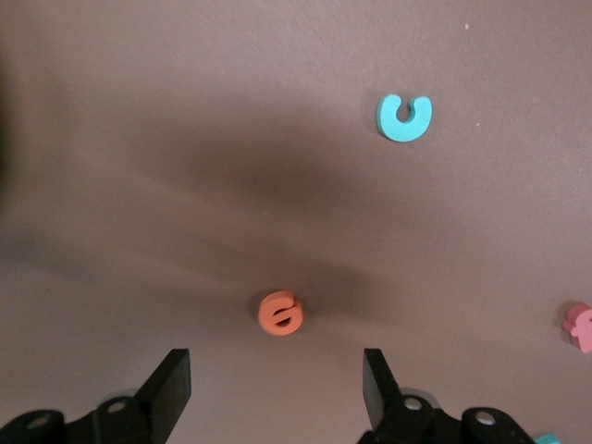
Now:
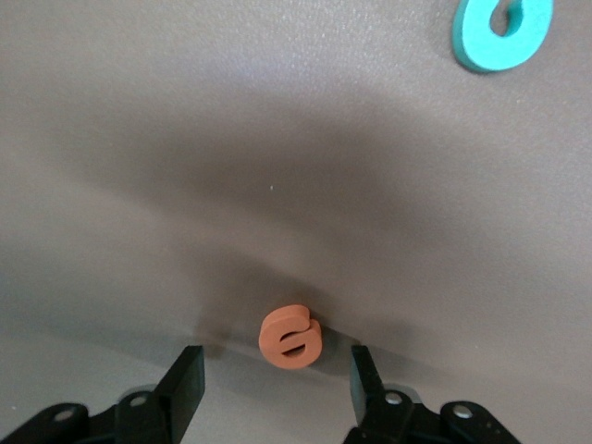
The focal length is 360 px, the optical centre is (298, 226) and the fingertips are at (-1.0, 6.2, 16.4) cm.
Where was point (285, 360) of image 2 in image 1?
[277, 329]
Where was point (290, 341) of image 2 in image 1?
[280, 315]
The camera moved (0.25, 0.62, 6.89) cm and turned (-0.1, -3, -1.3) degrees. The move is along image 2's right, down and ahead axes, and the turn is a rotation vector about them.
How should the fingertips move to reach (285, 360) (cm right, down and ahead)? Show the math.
Same point in image 1: (277, 329)
Lens distortion: small
Corrected for the turn = (277, 329) rotated by (0.1, 3, 1.3) degrees = (294, 328)
Shift in y = 328 - 360 = -32 px
Pixels from centre = 328 - 226 = 102 px
Depth = (focal length · move down - pixels from centre · move ahead) / shift = (360 · 0.62 - 102 · 6.89) / (-32) = (223.2 - 702.78) / (-32) = -479.58 / (-32) = 15.0 cm
Right of the camera = (x - centre x) · depth / focal length = (285 - 298) · 15.0 / 360 = -0.5 cm
Down from the camera = (y - centre y) · depth / focal length = (360 - 226) · 15.0 / 360 = 5.6 cm
From the fingertips = (right, down, depth) - fingertips = (-0.5, 5.6, 15.0) - (-1.0, 6.2, 16.4) = (0.5, -0.6, -1.4) cm
Between the fingers? yes
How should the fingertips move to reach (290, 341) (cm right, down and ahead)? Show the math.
Same point in image 1: (280, 315)
Lens distortion: small
Corrected for the turn = (280, 315) rotated by (0.1, 3, 1.3) degrees = (297, 314)
Shift in y = 314 - 341 = -27 px
Pixels from centre = 314 - 226 = 88 px
Depth = (focal length · move down - pixels from centre · move ahead) / shift = (360 · 0.62 - 88 · 6.89) / (-27) = (223.2 - 606.32) / (-27) = -383.12 / (-27) = 14.2 cm
Right of the camera = (x - centre x) · depth / focal length = (290 - 298) · 14.2 / 360 = -0.3 cm
Down from the camera = (y - centre y) · depth / focal length = (341 - 226) · 14.2 / 360 = 4.5 cm
From the fingertips = (right, down, depth) - fingertips = (-0.3, 4.5, 14.2) - (-1.0, 6.2, 16.4) = (0.7, -1.7, -2.2) cm
Between the fingers? no
